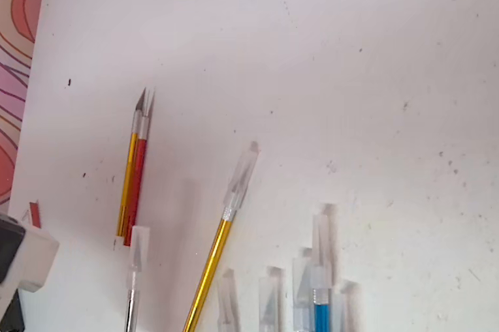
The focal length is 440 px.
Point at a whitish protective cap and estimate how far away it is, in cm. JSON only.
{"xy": [238, 186], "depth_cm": 31.9}
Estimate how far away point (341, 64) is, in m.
0.273
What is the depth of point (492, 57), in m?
0.212
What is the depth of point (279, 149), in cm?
30.1
